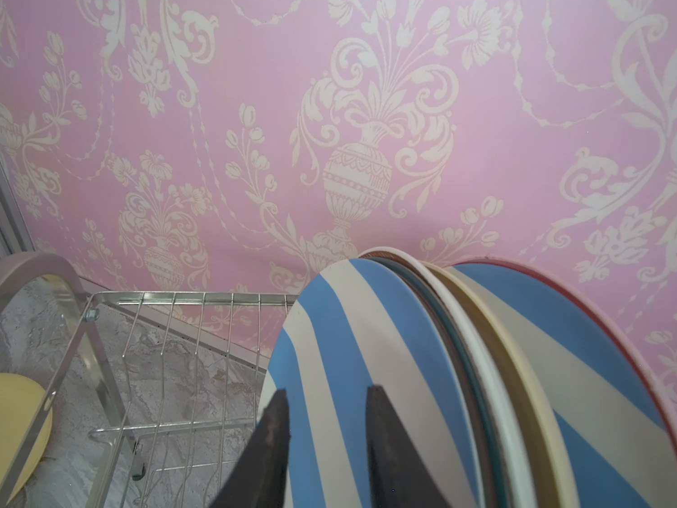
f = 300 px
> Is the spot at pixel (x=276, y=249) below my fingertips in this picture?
No
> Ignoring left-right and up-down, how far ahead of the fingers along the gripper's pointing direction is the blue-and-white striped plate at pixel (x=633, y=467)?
0.9 cm
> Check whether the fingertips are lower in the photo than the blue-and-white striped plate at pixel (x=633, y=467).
No
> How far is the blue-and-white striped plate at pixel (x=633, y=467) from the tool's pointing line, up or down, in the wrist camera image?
Down 5.4 cm
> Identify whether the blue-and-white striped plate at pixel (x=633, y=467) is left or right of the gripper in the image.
Right
